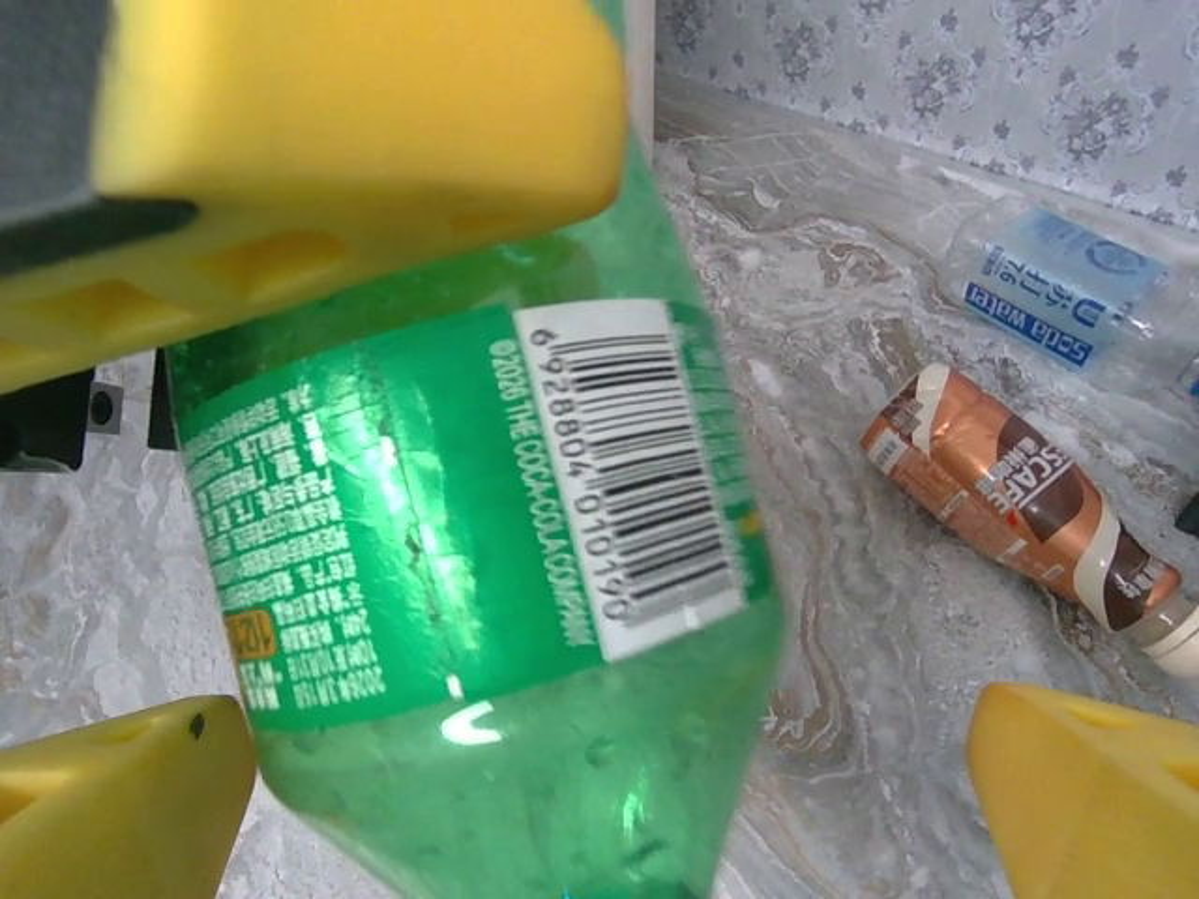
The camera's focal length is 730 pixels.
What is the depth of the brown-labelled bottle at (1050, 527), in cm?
30.9
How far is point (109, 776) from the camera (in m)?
0.070
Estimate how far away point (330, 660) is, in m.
0.072
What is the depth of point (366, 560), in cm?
7.0
